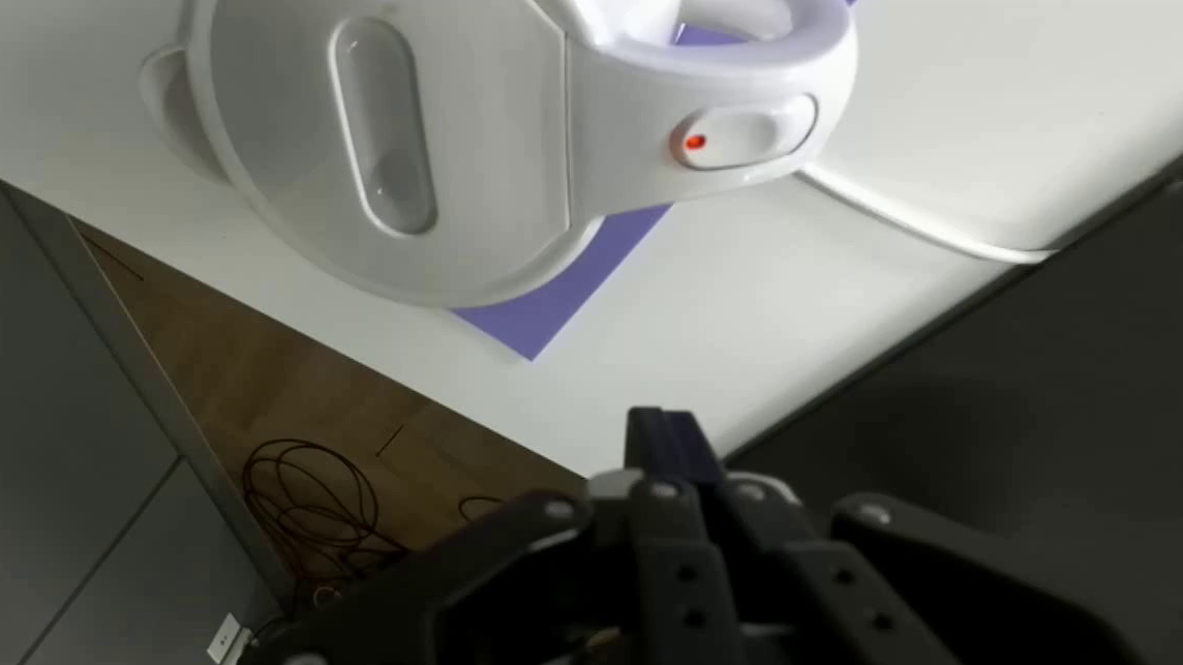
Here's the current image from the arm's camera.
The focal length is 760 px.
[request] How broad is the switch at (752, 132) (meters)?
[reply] Probably around 0.016 meters.
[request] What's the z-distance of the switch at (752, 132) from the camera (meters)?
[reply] Maybe 0.205 meters.
